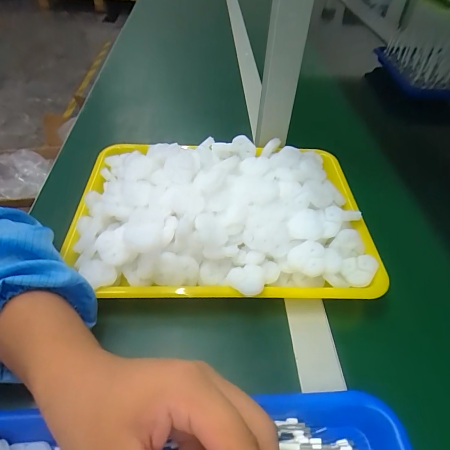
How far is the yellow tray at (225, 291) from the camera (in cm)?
38.6
